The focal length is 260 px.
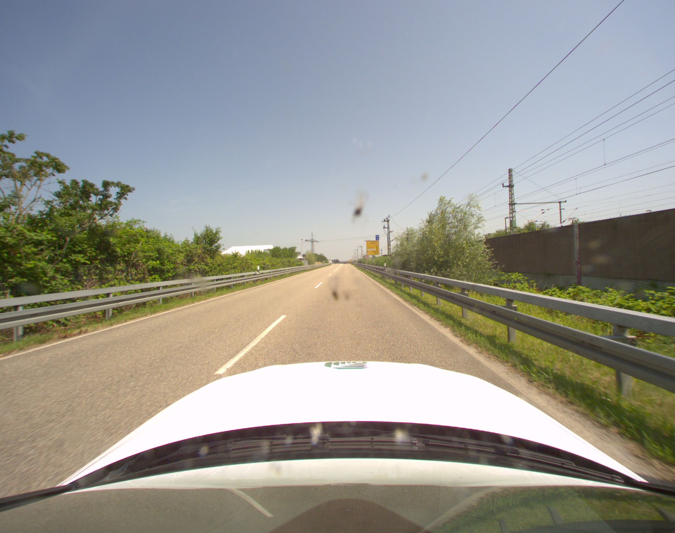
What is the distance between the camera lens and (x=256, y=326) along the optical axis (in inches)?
246

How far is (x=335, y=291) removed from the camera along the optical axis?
1288 cm

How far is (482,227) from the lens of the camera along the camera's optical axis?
14.2 m

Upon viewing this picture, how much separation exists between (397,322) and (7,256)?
31.0 feet

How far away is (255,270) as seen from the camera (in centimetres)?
2315

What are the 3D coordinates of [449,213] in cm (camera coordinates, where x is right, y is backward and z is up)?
(673, -1556, 312)

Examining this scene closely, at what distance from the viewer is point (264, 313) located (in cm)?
774

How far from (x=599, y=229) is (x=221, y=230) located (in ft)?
60.1

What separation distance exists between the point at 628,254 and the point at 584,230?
1.94 meters

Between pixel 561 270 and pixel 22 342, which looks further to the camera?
pixel 561 270

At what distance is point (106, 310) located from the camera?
7620mm

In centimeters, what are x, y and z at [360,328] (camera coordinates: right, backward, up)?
(52, -597, -139)

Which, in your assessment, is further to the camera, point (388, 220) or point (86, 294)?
point (388, 220)

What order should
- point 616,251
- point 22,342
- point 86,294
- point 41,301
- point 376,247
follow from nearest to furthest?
point 22,342, point 41,301, point 86,294, point 616,251, point 376,247

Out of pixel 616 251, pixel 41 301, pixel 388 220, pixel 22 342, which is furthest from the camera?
pixel 388 220

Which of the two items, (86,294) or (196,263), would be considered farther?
(196,263)

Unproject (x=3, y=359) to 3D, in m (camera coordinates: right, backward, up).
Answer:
(-5.53, -4.48, -1.52)

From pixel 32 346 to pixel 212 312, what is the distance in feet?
11.6

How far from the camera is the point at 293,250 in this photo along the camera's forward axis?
43.8 meters

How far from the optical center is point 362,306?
27.8ft

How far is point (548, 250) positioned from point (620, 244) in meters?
3.35

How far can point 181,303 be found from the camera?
9.56 meters

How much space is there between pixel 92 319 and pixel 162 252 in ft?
13.9
